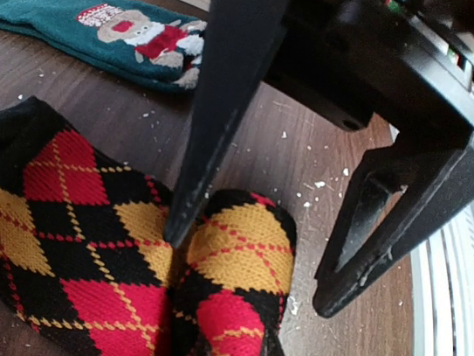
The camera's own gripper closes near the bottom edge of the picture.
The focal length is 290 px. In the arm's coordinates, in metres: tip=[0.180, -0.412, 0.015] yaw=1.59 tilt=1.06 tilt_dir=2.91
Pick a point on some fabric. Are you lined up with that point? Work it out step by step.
Fabric: at (58, 226)
Where the gripper would land if lowered vertically: (237, 341)
Gap right in the image ≈ -0.068 m
Gap up in the image ≈ 0.032 m
Image right, in the arm's axes = (cos(yaw), sin(yaw)) = (cos(1.59), sin(1.59)) = (-0.019, 1.000)
Image up, in the arm's axes = (-sin(yaw), cos(yaw)) = (-1.000, -0.019)
Move = gap right × image right + gap up × image up = -0.068 × (-0.019, 1.000) + 0.032 × (-1.000, -0.019) = (-0.031, -0.069) m
Target = tip + move = (0.180, -0.412) + (-0.031, -0.069) = (0.149, -0.481) m
Length of the move = √((-0.031)² + (-0.069)²) = 0.076 m
Lined up (within 0.02 m)? 0.076 ≥ 0.02, so no
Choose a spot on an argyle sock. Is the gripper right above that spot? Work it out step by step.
Argyle sock: at (231, 292)
Where the gripper would land if lowered vertically: (237, 341)
Gap right in the image ≈ -0.010 m
Gap up in the image ≈ 0.013 m
Image right, in the arm's axes = (cos(yaw), sin(yaw)) = (cos(1.59), sin(1.59)) = (-0.019, 1.000)
Image up, in the arm's axes = (-sin(yaw), cos(yaw)) = (-1.000, -0.019)
Move = gap right × image right + gap up × image up = -0.010 × (-0.019, 1.000) + 0.013 × (-1.000, -0.019) = (-0.013, -0.010) m
Target = tip + move = (0.180, -0.412) + (-0.013, -0.010) = (0.167, -0.422) m
Length of the move = √((-0.013)² + (-0.010)²) = 0.016 m
Lined up (within 0.02 m)? 0.016 < 0.02, so yes
